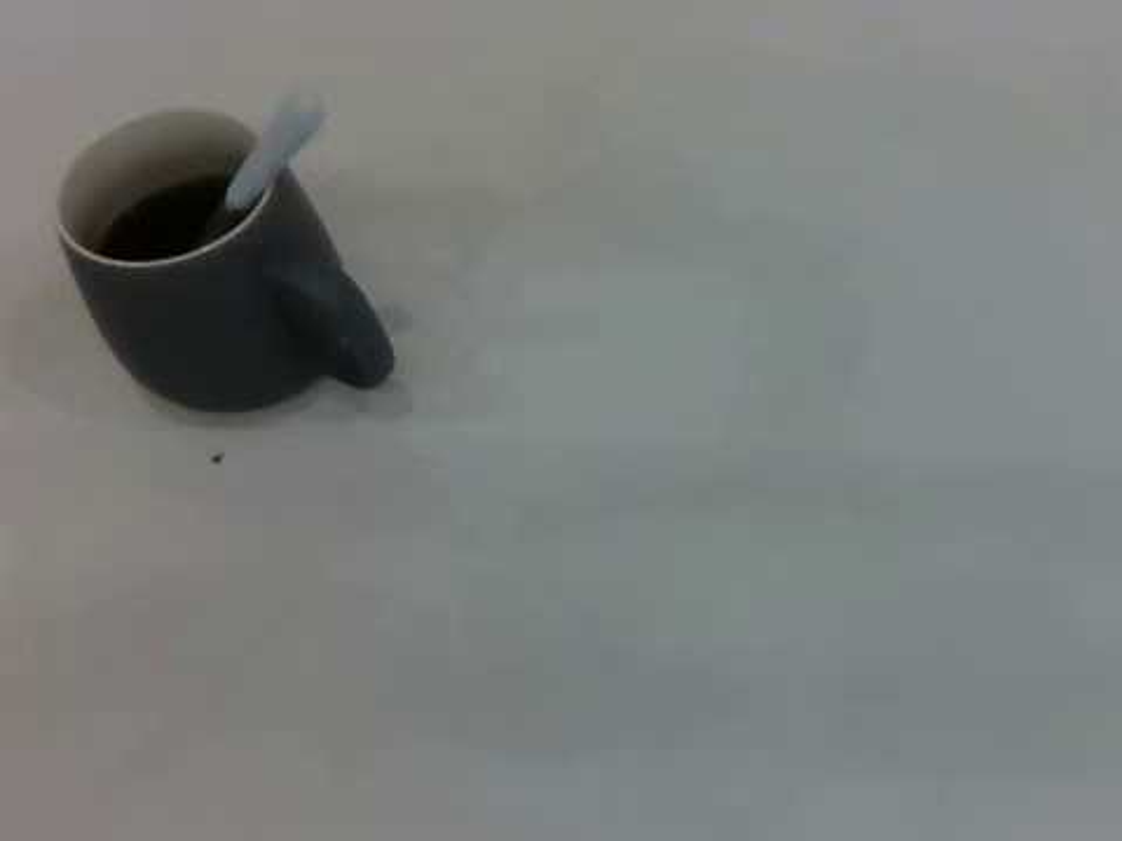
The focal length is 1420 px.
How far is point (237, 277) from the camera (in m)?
0.519
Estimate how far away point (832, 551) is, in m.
0.546
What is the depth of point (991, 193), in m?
0.634
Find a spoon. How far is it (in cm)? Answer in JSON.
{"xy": [298, 115], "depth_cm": 51.2}
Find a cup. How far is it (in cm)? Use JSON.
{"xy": [226, 326], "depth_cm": 53.5}
